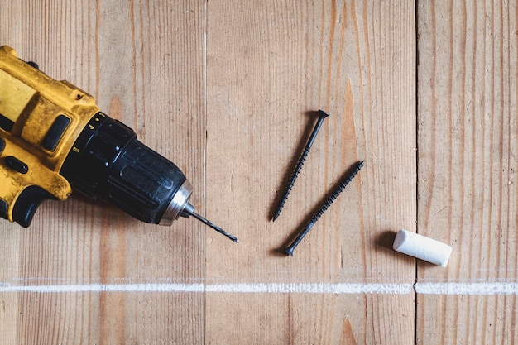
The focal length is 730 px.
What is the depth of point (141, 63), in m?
0.596
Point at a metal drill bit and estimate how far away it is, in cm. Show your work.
Position in the image: (214, 227)
Endpoints: (191, 213), (238, 241)
Apparent size = √((238 − 191)² + (241 − 213)²) = 55 px
Real size ≈ 4.3 cm
Distance from the camera = focal length × real size ÷ apparent size = 730 × 4.3 ÷ 55 = 57.1 cm
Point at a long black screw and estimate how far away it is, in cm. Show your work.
Position in the image: (301, 161)
Endpoints: (274, 221), (323, 111)
Apparent size = √((323 − 274)² + (221 − 111)²) = 120 px
Real size ≈ 9.6 cm
Distance from the camera = focal length × real size ÷ apparent size = 730 × 9.6 ÷ 120 = 58.4 cm
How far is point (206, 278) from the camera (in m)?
0.590
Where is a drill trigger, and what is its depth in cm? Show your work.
Position in the image: (29, 204)
Endpoints: (16, 221), (41, 188)
Apparent size = √((41 − 16)² + (221 − 188)²) = 41 px
Real size ≈ 3.1 cm
Distance from the camera = focal length × real size ÷ apparent size = 730 × 3.1 ÷ 41 = 55.2 cm
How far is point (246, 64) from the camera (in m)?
0.594
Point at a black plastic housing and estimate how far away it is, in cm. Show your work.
Position in the image: (122, 170)
Endpoints: (75, 142), (170, 200)
Apparent size = √((170 − 75)² + (200 − 142)²) = 111 px
Real size ≈ 8.1 cm
Distance from the camera = focal length × real size ÷ apparent size = 730 × 8.1 ÷ 111 = 53.3 cm
